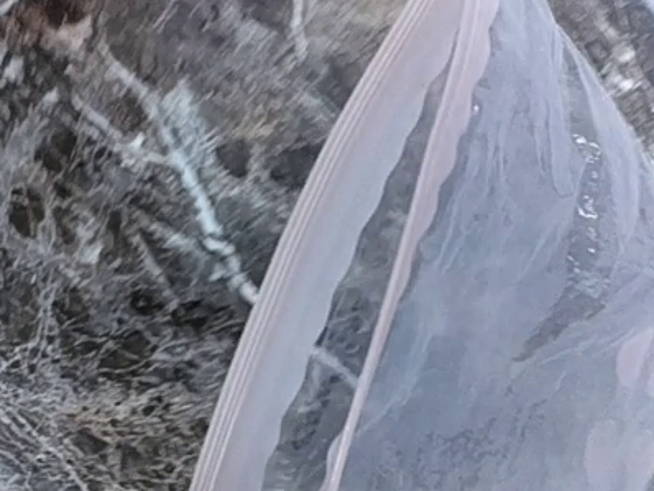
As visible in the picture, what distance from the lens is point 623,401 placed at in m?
0.292

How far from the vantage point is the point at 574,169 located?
296 mm

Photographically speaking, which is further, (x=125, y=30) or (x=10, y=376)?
(x=125, y=30)

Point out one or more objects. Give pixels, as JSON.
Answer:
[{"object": "zipper", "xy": [304, 296]}]

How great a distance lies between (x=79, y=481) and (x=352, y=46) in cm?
21.8

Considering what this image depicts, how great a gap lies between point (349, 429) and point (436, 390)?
0.045 metres

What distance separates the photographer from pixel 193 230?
0.696 ft

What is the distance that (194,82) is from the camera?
0.721 ft

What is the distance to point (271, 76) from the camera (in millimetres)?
233

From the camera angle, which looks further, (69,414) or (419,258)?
(419,258)

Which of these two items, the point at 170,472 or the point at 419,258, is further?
the point at 419,258

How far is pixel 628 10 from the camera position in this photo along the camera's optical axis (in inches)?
13.75

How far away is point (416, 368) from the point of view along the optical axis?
0.240m

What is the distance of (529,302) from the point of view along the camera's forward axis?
0.270m

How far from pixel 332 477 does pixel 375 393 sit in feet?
0.130

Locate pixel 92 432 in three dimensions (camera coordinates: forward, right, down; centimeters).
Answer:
(18.7, -8.6, 6.8)

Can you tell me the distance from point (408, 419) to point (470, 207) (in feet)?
0.337

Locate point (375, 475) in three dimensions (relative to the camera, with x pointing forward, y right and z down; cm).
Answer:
(22.6, 2.1, 9.8)
